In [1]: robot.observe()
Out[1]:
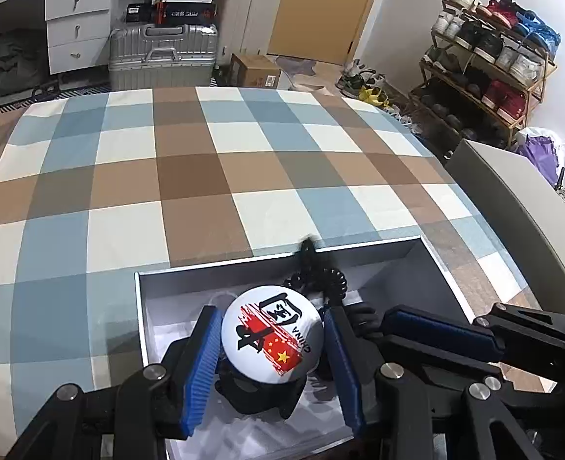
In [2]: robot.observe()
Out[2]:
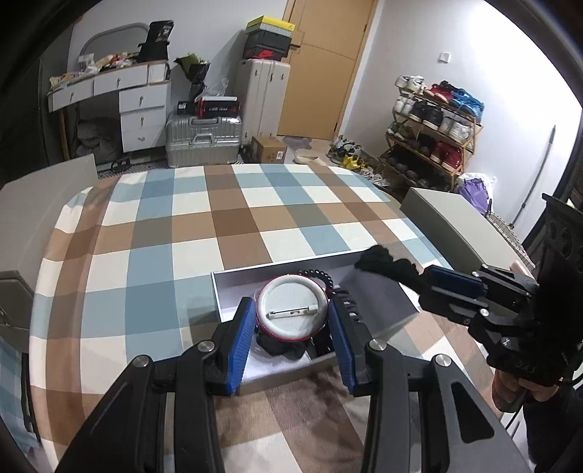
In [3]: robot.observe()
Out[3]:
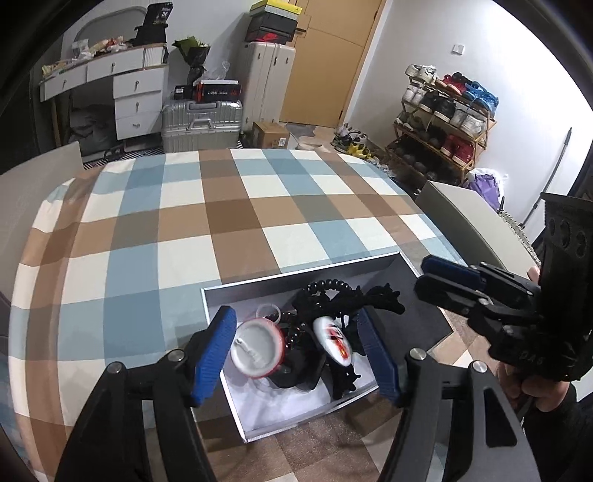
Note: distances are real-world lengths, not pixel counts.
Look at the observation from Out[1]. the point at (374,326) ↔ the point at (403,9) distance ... 2367 mm
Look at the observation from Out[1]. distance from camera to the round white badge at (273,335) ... 116 mm
